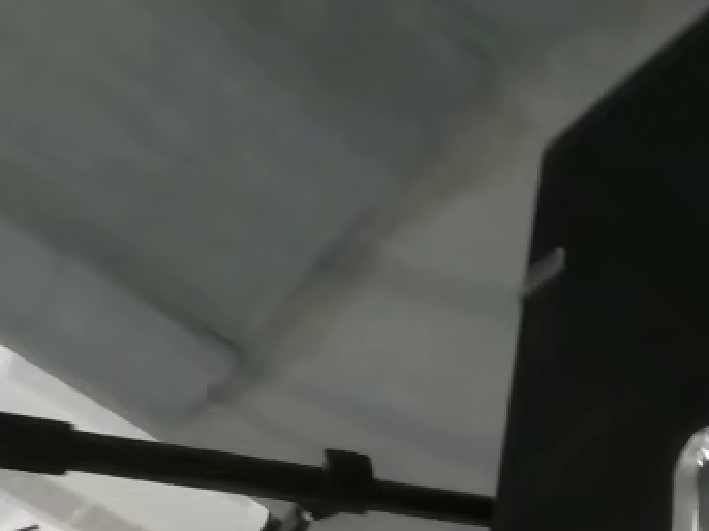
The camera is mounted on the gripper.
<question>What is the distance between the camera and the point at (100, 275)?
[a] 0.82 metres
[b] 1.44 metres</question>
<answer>[b]</answer>
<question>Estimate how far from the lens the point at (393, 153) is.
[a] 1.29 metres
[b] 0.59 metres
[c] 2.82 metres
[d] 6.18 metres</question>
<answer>[a]</answer>
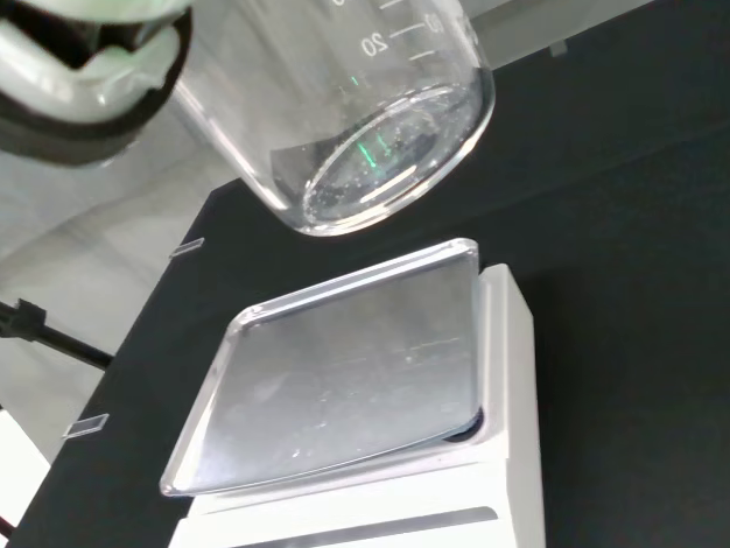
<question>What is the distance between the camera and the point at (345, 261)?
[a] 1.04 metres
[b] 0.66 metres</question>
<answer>[b]</answer>
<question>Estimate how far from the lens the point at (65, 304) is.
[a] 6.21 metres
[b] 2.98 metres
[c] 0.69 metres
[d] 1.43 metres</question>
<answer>[d]</answer>
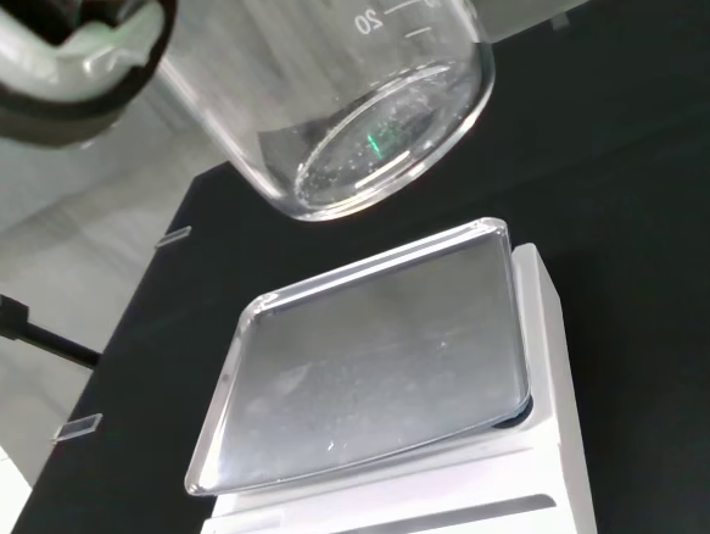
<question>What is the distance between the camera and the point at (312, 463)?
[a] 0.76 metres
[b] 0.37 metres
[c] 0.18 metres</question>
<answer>[b]</answer>
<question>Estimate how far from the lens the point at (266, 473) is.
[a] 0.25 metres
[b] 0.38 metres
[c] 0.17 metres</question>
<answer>[b]</answer>
